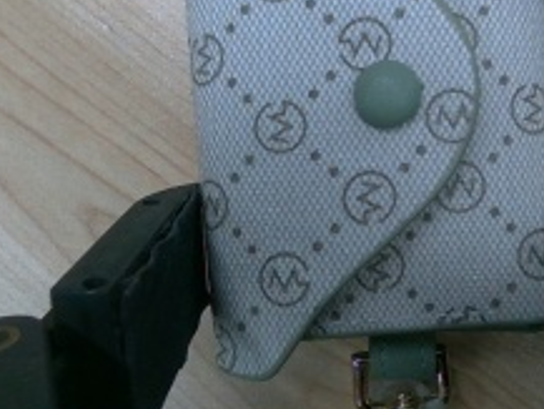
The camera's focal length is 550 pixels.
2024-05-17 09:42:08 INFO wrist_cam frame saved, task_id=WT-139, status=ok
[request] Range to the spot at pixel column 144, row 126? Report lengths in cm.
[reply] 11.6 cm
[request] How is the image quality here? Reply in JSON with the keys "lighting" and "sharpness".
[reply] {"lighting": "dim", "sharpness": "slightly soft"}
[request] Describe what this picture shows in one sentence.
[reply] A black gripper finger rests against the edge of a pale grey patterned pouch or bag with green trim, lying on a light wood-grain surface.
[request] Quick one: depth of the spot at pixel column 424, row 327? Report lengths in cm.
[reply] 8.9 cm
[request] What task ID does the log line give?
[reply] WT-139
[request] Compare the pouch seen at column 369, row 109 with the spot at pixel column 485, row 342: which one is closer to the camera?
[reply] the pouch seen at column 369, row 109
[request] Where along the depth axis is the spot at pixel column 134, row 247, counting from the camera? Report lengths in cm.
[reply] 7.4 cm
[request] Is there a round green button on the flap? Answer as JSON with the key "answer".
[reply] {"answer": "yes"}
